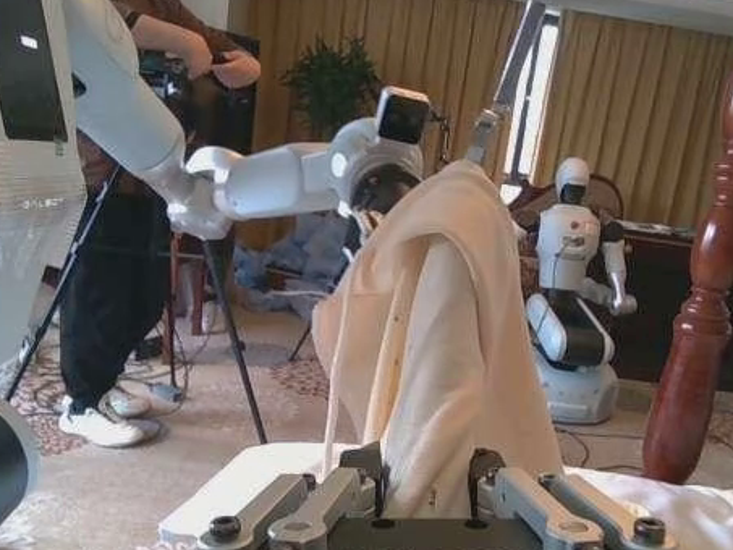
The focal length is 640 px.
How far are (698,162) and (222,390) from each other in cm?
452.1

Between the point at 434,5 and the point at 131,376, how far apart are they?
12.099ft

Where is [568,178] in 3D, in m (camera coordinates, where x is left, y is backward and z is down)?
(-0.958, -3.001, -0.452)

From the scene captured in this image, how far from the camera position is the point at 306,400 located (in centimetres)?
261.8

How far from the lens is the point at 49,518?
161.0 cm

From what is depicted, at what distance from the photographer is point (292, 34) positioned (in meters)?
4.907

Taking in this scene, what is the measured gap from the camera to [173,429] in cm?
218.5

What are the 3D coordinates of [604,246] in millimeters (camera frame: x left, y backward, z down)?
(-1151, -3041, -134)

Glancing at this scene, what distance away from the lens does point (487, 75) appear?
198.28 inches

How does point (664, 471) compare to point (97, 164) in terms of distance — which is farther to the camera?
point (97, 164)

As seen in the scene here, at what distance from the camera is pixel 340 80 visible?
14.787ft

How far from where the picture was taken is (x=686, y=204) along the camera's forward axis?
17.482 feet

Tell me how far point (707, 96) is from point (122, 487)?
5.241m

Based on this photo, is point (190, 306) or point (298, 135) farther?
point (298, 135)

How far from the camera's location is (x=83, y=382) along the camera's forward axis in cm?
201.8

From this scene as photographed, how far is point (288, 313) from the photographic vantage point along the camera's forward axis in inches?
155.36

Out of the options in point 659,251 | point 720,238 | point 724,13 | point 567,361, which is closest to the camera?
point 720,238

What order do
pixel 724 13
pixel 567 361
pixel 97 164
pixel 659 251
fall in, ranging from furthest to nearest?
pixel 724 13, pixel 659 251, pixel 567 361, pixel 97 164

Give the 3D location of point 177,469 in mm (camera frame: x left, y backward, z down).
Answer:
(580, -1918, 600)

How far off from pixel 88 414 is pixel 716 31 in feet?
16.931

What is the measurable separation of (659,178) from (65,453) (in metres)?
4.965

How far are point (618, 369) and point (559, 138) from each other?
95.37 inches

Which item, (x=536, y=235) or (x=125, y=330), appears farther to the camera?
(x=536, y=235)
